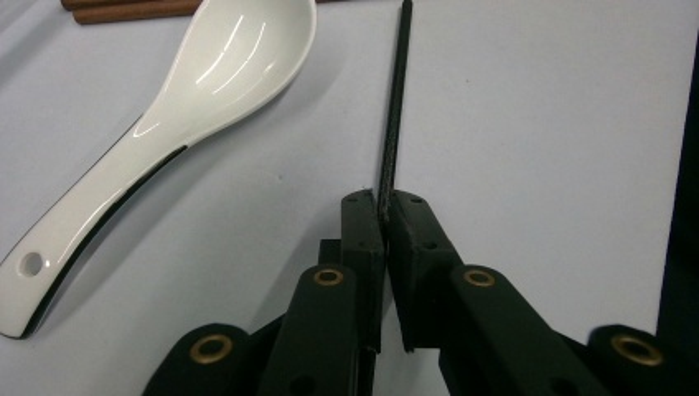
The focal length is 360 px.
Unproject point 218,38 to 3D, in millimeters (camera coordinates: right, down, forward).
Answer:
(-44, -54, 121)

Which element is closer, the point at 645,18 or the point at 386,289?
the point at 386,289

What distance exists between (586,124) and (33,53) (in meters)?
0.209

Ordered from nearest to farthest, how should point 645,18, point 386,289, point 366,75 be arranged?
1. point 386,289
2. point 366,75
3. point 645,18

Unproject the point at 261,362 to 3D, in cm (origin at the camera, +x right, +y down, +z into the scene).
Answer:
(-1.4, 2.7, 5.8)

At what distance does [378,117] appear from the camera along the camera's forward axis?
132mm

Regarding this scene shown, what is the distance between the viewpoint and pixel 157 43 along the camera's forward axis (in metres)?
0.135

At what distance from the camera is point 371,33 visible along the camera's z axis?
0.145 meters

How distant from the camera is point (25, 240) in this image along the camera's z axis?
9.6 centimetres

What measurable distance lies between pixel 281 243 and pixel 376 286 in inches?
1.86

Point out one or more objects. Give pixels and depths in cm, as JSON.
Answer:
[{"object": "white ceramic spoon", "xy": [180, 106], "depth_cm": 11.5}, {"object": "thin black chopstick", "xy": [396, 106], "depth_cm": 13.2}]

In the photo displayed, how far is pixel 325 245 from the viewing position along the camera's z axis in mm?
92

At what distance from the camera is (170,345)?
102 millimetres

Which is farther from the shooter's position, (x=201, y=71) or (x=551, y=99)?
(x=551, y=99)

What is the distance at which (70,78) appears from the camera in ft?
0.420

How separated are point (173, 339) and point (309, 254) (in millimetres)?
45

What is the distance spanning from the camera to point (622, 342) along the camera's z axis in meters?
0.055
